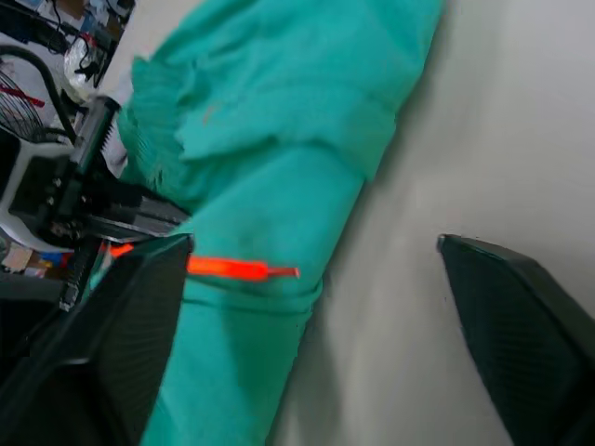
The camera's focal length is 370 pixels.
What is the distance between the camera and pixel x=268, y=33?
0.177 metres
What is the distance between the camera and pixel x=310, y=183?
0.122 metres
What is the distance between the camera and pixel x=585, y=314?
0.062 metres
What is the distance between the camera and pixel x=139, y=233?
0.184 metres
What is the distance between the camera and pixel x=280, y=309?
0.115 metres
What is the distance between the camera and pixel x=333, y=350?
0.125 metres
